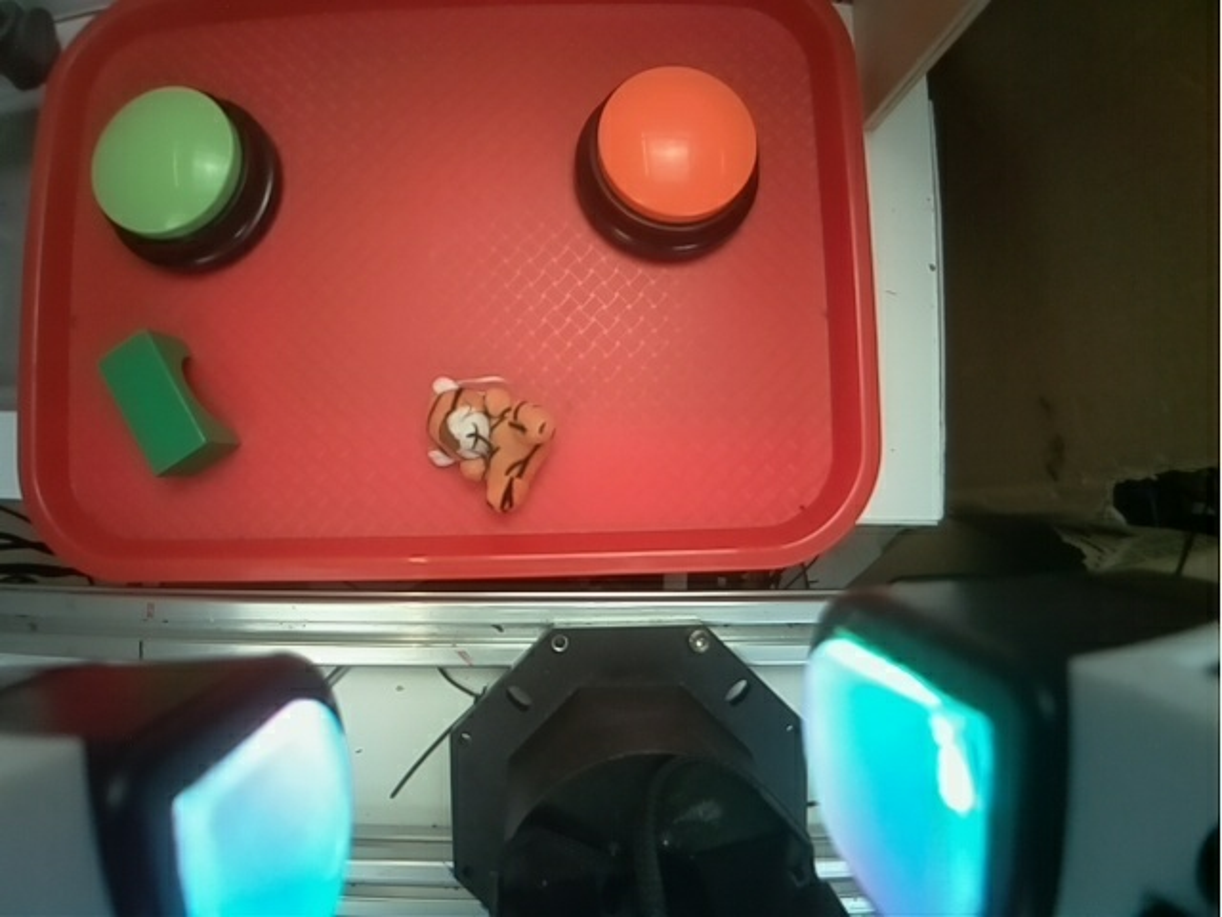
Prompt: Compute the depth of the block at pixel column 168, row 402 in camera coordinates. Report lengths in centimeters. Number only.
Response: 26.4

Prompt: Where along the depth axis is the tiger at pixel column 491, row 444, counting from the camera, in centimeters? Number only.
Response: 26.7

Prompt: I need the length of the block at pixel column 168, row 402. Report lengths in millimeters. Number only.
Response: 64

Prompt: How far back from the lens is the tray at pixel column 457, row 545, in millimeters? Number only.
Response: 288

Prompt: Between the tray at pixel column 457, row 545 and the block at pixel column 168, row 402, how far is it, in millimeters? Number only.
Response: 140

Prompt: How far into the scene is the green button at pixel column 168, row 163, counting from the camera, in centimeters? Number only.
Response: 26.1

